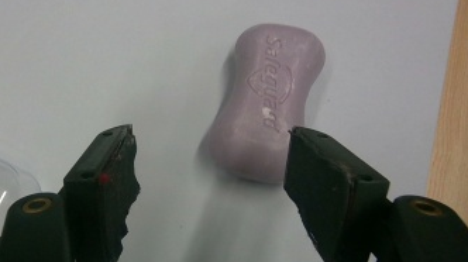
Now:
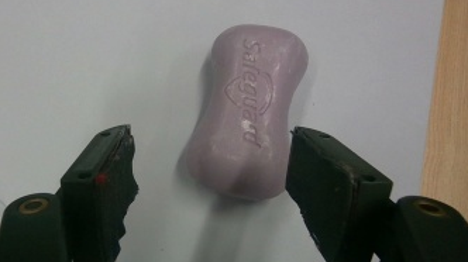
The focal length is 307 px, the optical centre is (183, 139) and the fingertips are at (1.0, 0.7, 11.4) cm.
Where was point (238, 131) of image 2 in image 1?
[259, 117]
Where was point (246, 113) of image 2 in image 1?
[266, 101]
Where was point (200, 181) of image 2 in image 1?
[221, 162]
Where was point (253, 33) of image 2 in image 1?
[275, 30]
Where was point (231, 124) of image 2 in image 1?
[253, 111]
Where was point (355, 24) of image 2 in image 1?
[370, 29]
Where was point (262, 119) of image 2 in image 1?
[282, 107]
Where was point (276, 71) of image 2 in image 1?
[296, 65]
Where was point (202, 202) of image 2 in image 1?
[222, 183]
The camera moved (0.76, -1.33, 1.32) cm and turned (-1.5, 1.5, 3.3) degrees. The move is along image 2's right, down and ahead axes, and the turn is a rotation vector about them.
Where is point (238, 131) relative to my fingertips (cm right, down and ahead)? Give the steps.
Match in image 1: (259, 117)
Lens distortion: small
Without the rotation = (259, 117) rotated by (1.5, -1.5, -3.3) degrees = (249, 105)
Shift in y = 105 − 131 = -26 px
Pixels from centre = 105 − 139 = -34 px
Depth = (focal length × move down − pixels from centre × move ahead) / shift = (307 × (-1.33) − (-34) × 1.32) / (-26) = (-408.31 − (-44.88)) / (-26) = -363.43 / (-26) = 14.0 cm
Right of the camera = (x − centre x) × depth / focal length = (238 − 183) × 14.0 / 307 = 2.5 cm
Down from the camera = (y − centre y) × depth / focal length = (131 − 139) × 14.0 / 307 = -0.4 cm
Offset = (right, down, depth) − fingertips = (2.5, -0.4, 14.0) − (1.0, 0.7, 11.4) = (1.5, -1.1, 2.6) cm
Is that point where the fingertips would close? no
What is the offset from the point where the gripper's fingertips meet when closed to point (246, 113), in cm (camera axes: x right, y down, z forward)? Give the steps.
Match in image 1: (266, 101)
Lens distortion: small
Without the rotation = (266, 101) rotated by (1.5, -1.5, -3.3) degrees = (255, 89)
Shift in y = 89 − 113 = -24 px
Pixels from centre = 89 − 139 = -50 px
Depth = (focal length × move down − pixels from centre × move ahead) / shift = (307 × (-1.33) − (-50) × 1.32) / (-24) = (-408.31 − (-66)) / (-24) = -342.31 / (-24) = 14.3 cm
Right of the camera = (x − centre x) × depth / focal length = (246 − 183) × 14.3 / 307 = 2.9 cm
Down from the camera = (y − centre y) × depth / focal length = (113 − 139) × 14.3 / 307 = -1.2 cm
Offset = (right, down, depth) − fingertips = (2.9, -1.2, 14.3) − (1.0, 0.7, 11.4) = (1.9, -1.9, 2.9) cm
Is that point where the fingertips would close? no
